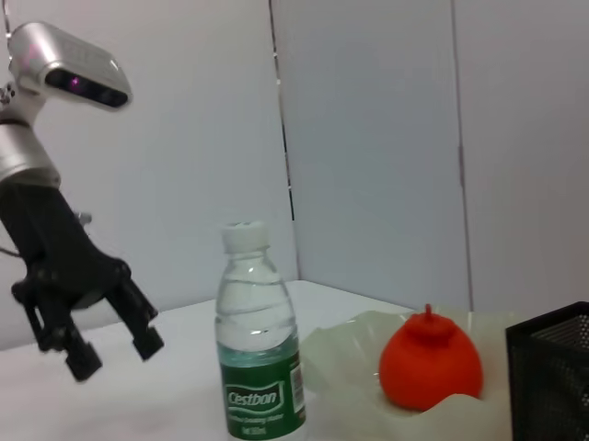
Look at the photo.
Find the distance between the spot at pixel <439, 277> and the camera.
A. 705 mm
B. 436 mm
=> A.
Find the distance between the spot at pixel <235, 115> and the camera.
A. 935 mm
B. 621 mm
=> A.
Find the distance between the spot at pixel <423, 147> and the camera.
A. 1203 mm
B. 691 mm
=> B.
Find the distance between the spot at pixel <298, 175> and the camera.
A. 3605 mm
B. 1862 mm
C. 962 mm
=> C.
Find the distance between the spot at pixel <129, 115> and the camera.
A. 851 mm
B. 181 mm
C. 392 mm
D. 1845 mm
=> A.
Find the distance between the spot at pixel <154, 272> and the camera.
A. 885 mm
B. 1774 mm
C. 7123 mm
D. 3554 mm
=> A.
